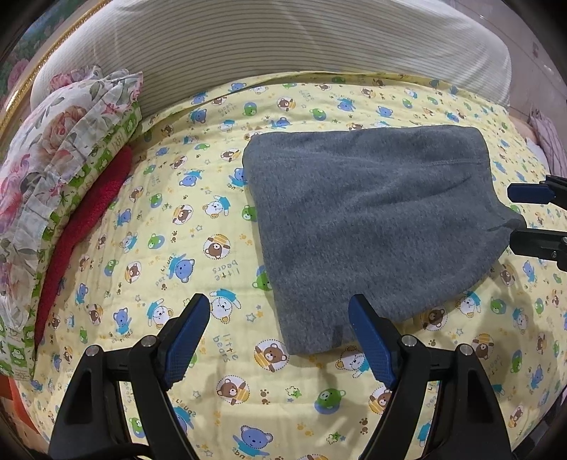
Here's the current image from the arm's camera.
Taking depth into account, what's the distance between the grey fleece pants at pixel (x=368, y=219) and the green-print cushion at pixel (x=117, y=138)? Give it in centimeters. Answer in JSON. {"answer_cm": 43.9}
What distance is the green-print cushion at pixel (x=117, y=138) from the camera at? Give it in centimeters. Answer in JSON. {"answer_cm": 30.0}
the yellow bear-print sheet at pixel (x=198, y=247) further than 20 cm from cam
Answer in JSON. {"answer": true}
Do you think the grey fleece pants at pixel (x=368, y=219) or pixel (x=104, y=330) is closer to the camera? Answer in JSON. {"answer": "grey fleece pants at pixel (x=368, y=219)"}
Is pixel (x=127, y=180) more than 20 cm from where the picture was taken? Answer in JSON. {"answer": true}
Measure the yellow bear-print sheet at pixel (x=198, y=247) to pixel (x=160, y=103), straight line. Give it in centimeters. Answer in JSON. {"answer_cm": 36.0}
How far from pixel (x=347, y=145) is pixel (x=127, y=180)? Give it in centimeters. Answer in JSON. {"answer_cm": 38.6}
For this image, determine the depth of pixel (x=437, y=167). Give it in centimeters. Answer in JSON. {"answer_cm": 17.6}
